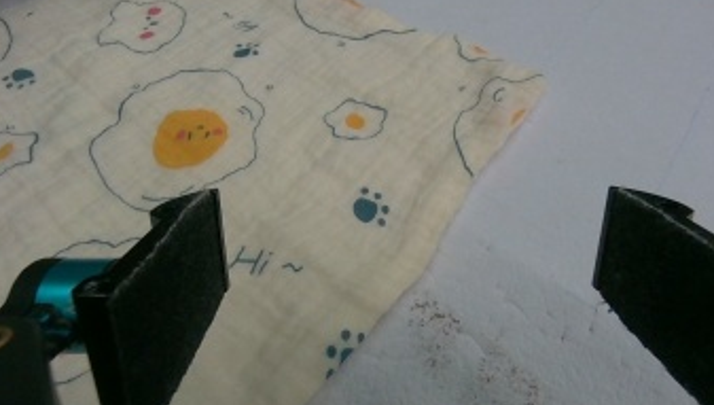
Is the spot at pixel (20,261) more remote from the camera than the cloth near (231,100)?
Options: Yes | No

No

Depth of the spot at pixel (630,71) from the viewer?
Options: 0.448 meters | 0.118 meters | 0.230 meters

0.230 meters

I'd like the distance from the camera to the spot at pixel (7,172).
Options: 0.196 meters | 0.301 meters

0.196 meters

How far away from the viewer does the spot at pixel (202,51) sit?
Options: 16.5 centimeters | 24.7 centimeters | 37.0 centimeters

24.7 centimeters

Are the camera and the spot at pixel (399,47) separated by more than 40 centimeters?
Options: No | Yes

No

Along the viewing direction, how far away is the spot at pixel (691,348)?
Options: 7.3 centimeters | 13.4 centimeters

7.3 centimeters

